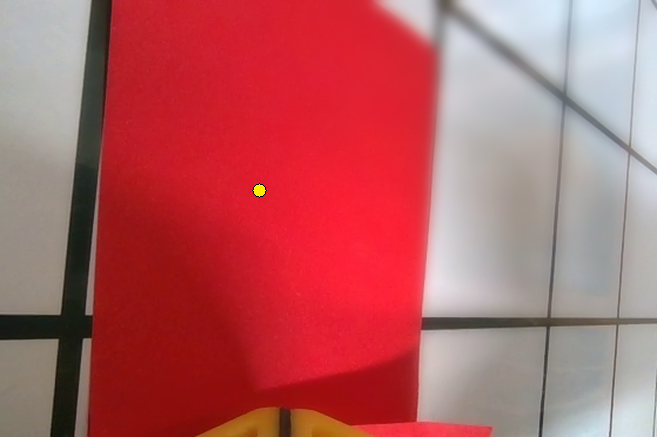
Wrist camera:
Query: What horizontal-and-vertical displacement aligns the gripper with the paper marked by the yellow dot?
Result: left by 0.006m, then up by 0.041m
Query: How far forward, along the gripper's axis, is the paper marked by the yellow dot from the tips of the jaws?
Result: 0.029m
